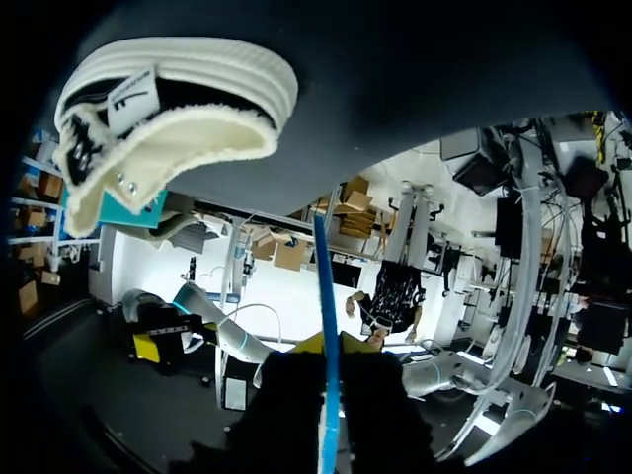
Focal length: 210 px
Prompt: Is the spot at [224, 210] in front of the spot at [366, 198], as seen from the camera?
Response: yes

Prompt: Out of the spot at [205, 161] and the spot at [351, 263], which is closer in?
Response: the spot at [205, 161]

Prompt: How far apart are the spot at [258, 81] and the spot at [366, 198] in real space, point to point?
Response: 1.91 meters

